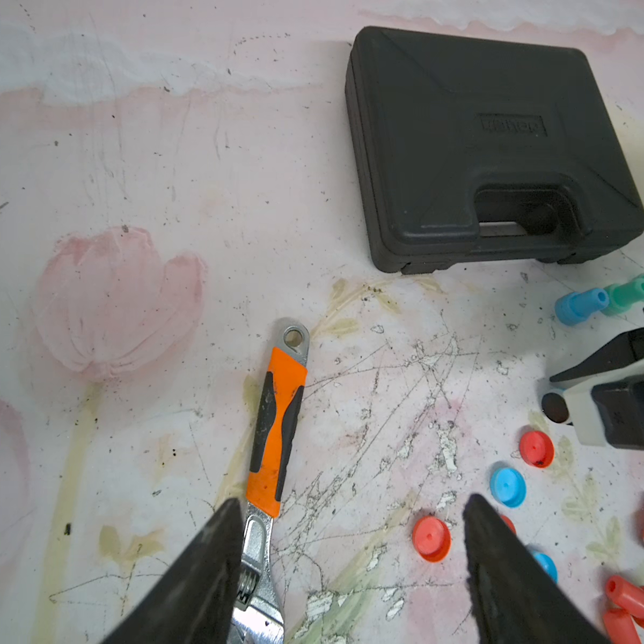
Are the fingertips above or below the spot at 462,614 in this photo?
above
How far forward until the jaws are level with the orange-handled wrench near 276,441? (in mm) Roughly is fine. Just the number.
116
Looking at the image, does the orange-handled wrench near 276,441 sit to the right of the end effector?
no
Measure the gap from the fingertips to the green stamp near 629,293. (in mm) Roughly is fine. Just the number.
339
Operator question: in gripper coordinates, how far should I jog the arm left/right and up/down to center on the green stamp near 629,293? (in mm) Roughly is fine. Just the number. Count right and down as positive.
(244, 42)
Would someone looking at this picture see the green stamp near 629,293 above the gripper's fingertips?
yes
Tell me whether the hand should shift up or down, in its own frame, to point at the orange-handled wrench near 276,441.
down
